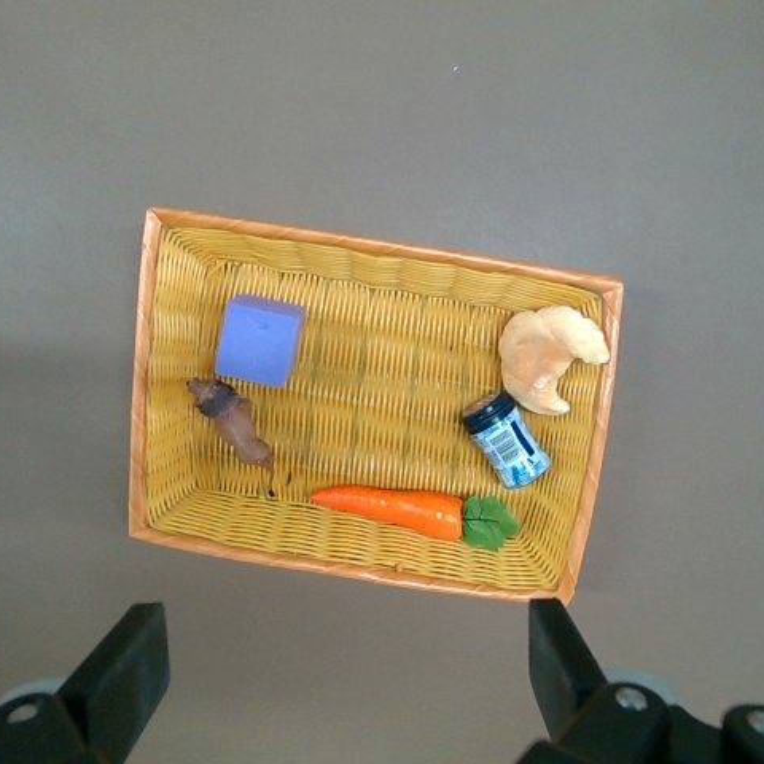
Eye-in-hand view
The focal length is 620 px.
1. Where in the image do you see the yellow tray, and how far from the camera (in centimeters)?
(x=180, y=303), 53.7 cm
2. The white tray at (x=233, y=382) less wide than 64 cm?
No white tray in view
